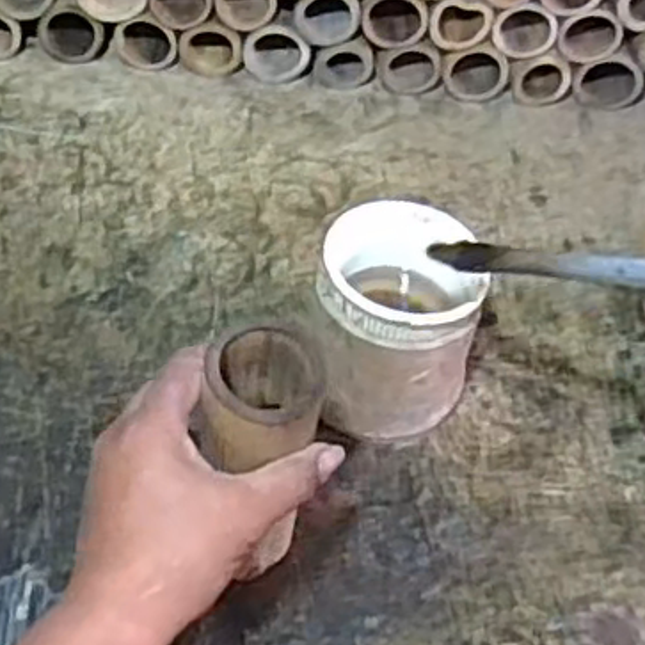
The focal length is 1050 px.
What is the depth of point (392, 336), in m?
0.600
